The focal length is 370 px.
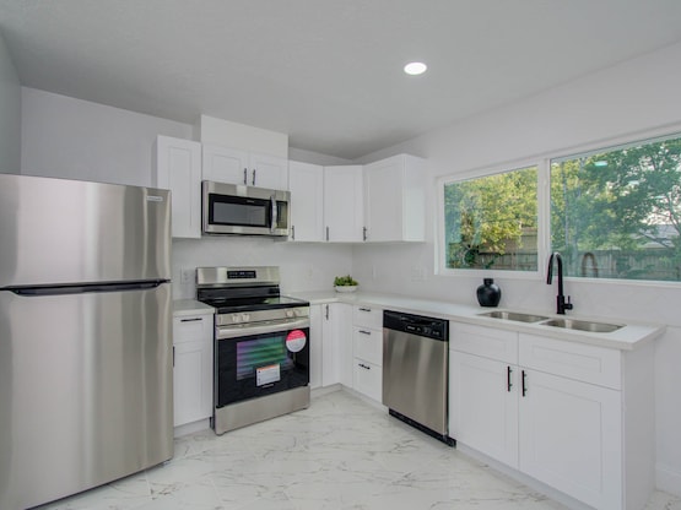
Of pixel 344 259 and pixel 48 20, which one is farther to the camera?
pixel 344 259

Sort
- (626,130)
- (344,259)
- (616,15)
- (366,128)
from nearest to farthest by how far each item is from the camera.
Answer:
(616,15) < (626,130) < (366,128) < (344,259)

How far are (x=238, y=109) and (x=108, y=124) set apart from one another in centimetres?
102

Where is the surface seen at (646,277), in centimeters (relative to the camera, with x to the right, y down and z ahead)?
(188, 14, 219)

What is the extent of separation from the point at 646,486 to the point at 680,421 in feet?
1.36

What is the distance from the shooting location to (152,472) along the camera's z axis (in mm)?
2287

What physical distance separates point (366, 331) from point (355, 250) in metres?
1.40

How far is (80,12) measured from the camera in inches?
72.8

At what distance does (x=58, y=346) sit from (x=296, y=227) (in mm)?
2071

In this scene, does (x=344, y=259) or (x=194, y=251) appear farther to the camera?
(x=344, y=259)

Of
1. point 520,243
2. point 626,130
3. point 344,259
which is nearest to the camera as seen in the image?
point 626,130

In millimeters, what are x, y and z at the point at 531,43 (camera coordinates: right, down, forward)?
(1073, -1185, 2011)

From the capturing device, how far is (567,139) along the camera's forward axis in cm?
246

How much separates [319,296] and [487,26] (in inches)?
102

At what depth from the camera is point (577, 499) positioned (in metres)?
1.84

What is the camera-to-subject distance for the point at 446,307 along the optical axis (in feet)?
9.30

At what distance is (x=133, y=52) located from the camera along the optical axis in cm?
218

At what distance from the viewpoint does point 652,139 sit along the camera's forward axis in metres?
2.16

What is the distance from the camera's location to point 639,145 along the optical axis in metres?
2.22

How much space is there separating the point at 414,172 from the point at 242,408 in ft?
8.22

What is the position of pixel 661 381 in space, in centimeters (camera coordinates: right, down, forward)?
(185, 73, 204)

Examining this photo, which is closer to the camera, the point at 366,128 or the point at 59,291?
the point at 59,291

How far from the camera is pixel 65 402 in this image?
1979 mm
